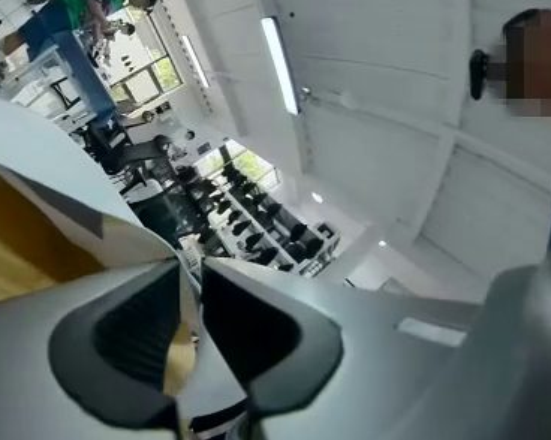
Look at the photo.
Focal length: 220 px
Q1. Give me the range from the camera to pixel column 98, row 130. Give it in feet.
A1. roughly 5.3 ft

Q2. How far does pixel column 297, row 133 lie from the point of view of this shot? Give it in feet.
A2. roughly 11.0 ft

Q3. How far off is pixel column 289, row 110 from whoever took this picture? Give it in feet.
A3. roughly 8.9 ft

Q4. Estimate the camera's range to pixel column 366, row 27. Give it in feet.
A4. roughly 5.2 ft

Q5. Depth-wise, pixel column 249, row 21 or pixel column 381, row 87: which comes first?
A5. pixel column 381, row 87

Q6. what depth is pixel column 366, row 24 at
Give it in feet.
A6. roughly 5.2 ft

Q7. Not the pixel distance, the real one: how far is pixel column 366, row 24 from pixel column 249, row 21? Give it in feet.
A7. roughly 5.7 ft

